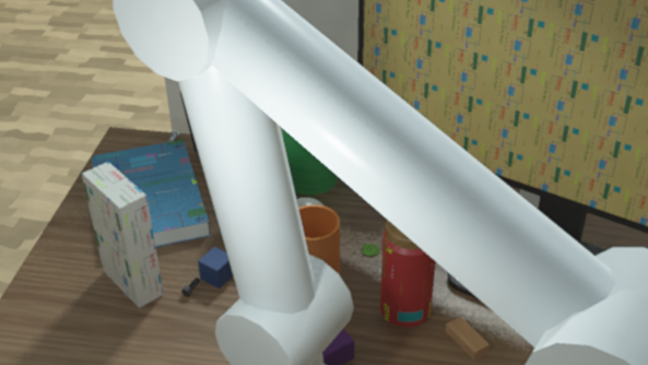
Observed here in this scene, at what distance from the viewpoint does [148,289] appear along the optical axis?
1094 millimetres

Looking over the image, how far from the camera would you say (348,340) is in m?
1.011

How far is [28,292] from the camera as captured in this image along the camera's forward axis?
1.124 meters

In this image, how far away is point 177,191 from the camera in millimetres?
1245

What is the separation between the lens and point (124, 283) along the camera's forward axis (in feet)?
3.628

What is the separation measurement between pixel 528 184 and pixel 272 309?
16.07 inches

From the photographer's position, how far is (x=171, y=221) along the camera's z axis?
1193 mm

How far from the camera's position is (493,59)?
999 millimetres

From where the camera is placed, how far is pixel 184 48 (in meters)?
0.658

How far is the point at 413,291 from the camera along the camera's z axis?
3.365 ft

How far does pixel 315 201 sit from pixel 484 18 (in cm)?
34.3

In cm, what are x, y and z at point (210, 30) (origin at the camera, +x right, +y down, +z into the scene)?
(-8.4, -11.2, 63.7)

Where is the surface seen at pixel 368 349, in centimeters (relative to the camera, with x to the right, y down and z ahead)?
(5.4, 20.1, 104.4)

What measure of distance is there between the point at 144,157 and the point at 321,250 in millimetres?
394

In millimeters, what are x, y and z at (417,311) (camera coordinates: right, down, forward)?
(114, 157, 1050)
